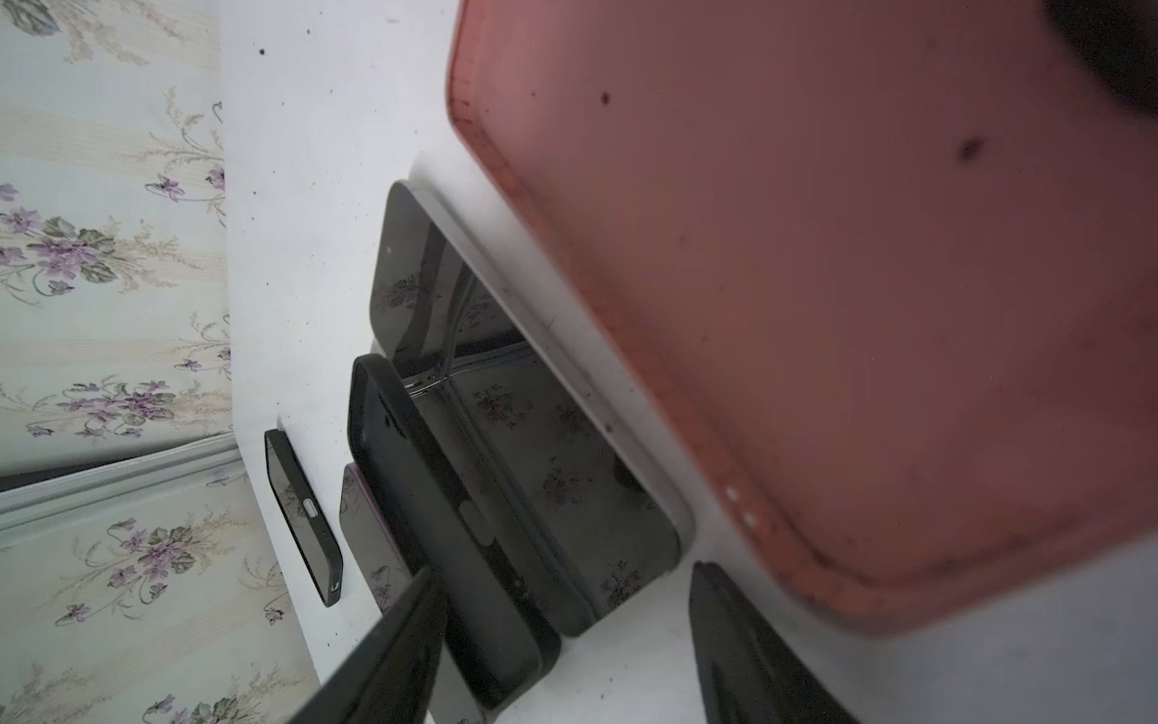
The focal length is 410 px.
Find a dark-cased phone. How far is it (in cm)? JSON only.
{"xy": [307, 523], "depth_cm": 33.6}
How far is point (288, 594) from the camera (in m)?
0.572
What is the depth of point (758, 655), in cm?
6.7
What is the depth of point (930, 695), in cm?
7.2
